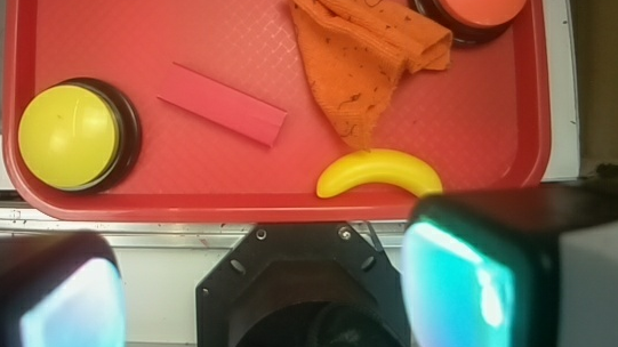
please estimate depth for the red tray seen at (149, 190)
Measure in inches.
11.0 in
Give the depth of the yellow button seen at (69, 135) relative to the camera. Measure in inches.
9.7 in
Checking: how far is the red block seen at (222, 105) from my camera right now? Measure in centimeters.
27.1 cm
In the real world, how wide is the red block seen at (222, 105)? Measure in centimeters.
2.7 cm
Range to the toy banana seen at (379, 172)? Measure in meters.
0.264 m
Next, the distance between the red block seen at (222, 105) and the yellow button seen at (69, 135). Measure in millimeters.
105 mm
